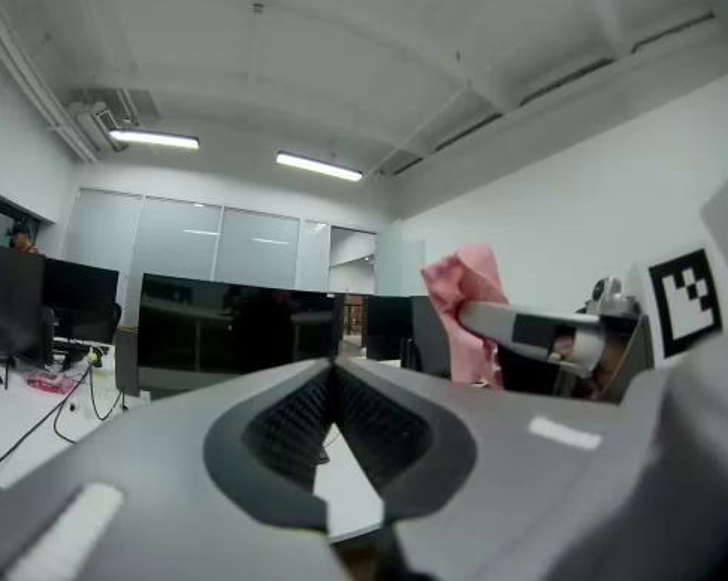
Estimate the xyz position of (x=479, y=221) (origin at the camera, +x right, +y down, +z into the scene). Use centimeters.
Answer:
(145.6, -80.7, 263.1)

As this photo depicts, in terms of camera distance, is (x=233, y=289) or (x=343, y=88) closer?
(x=233, y=289)

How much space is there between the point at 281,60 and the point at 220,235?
232.9 centimetres

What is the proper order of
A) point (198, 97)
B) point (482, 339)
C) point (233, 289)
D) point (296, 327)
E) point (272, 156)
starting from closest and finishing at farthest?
point (482, 339) → point (233, 289) → point (296, 327) → point (198, 97) → point (272, 156)

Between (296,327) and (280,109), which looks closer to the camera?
(296,327)

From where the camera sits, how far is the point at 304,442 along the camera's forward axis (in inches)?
3.73

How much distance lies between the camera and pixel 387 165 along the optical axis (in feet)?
12.444

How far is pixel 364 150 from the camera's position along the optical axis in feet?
10.881

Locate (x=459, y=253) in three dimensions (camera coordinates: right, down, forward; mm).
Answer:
(79, -29, 180)

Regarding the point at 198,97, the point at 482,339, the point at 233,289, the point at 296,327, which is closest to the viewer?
the point at 482,339

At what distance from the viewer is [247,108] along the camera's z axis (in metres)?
2.146

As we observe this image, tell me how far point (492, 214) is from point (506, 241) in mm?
377

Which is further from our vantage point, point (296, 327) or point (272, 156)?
point (272, 156)

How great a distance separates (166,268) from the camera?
7.314ft

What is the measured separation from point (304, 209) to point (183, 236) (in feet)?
5.961

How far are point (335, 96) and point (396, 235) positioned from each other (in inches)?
83.44

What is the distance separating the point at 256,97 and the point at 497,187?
3097mm

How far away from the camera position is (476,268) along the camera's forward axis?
6.95 inches

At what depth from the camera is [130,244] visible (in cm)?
194.9

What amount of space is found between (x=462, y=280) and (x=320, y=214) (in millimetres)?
3460

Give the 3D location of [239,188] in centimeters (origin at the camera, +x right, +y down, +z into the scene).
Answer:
(-177.2, -144.3, 269.3)

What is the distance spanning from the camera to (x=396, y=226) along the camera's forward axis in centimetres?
331.3

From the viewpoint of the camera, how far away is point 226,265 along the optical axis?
264.2 cm
